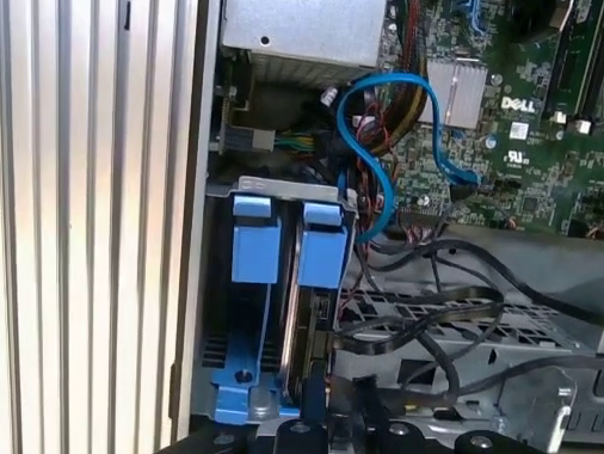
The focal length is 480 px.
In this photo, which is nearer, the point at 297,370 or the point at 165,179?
the point at 297,370

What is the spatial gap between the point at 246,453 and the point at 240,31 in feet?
0.491

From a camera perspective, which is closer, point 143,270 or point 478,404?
point 478,404

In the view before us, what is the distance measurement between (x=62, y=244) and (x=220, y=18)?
0.241m

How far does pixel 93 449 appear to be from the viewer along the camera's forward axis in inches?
14.84

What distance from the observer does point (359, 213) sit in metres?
0.295

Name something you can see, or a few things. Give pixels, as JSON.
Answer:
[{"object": "black disk wire", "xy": [394, 338]}, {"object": "blue data cable", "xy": [363, 152]}]

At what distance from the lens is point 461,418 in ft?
0.976

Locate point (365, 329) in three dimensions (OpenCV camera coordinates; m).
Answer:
(0.041, 0.065, 0.298)

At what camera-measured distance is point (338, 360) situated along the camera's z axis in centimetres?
28.6

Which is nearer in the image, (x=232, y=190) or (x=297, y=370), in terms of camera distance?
(x=232, y=190)

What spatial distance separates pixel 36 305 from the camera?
35.4 centimetres

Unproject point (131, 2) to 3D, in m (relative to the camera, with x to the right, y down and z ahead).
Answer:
(-0.115, -0.151, 0.325)

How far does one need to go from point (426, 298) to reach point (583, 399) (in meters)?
0.127

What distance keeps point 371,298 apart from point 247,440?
265 millimetres

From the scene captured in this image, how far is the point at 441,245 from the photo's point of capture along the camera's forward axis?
0.368m

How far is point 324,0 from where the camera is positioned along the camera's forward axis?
185 mm

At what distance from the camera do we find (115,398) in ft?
1.224
